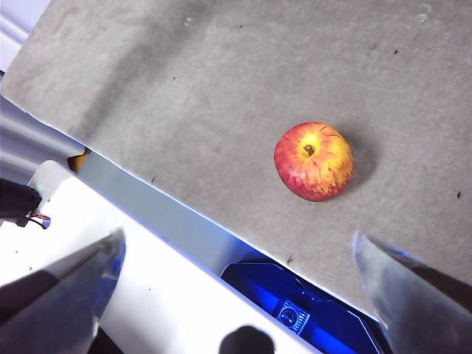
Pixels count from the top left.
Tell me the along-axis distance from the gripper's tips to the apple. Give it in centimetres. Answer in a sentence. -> In the pointing direction, the distance still to close between the jaws and the apple is 15.9 centimetres.
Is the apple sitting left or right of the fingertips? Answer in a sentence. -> Compared with the jaws, the apple is off to the right.
